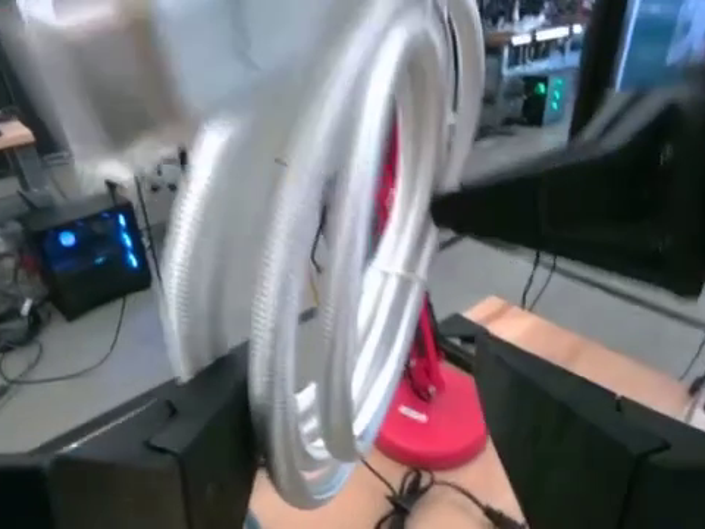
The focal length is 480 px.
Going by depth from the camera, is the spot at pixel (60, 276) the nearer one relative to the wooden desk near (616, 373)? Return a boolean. False
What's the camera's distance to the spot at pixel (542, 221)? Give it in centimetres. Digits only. 15.5
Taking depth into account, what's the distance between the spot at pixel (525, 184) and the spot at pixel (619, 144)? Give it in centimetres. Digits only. 2.7
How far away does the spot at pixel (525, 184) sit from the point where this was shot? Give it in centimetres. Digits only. 15.3
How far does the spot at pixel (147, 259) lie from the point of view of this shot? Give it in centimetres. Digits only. 265.9
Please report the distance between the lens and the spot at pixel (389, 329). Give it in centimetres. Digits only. 16.6
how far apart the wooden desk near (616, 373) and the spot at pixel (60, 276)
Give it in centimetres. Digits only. 248.1
